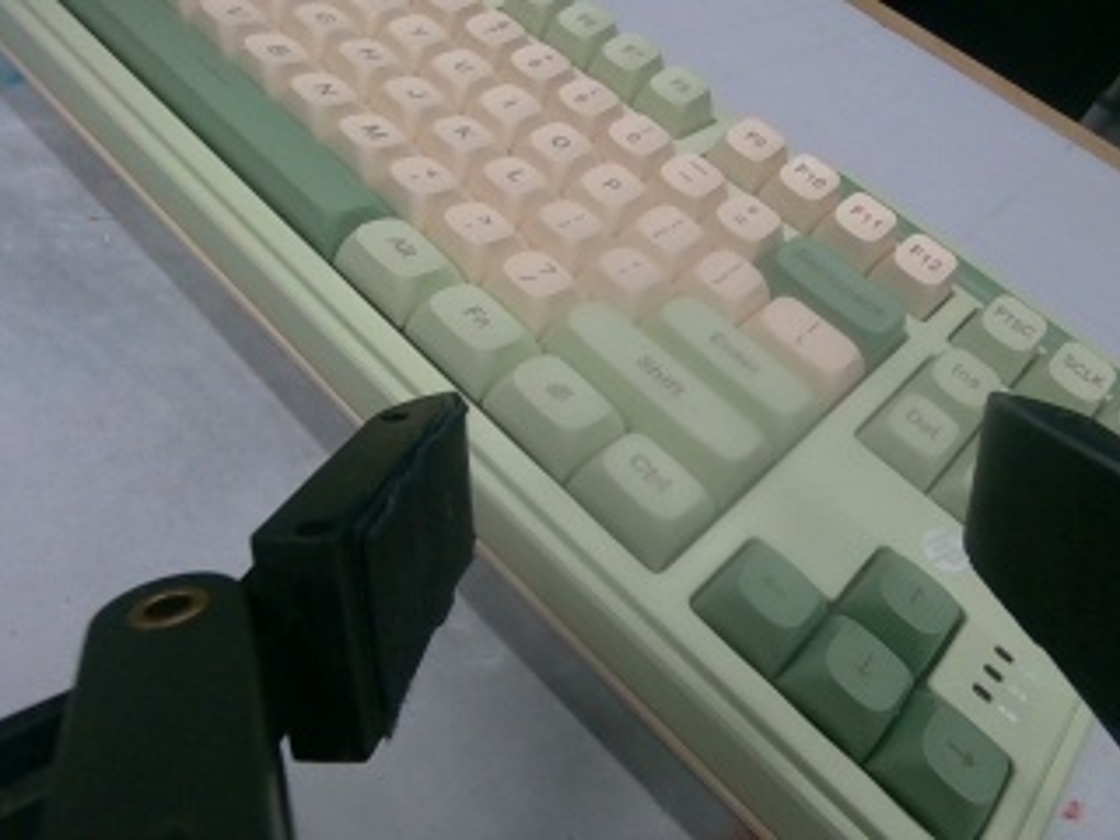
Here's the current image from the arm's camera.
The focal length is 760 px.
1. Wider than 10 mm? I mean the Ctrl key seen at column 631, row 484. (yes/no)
Yes
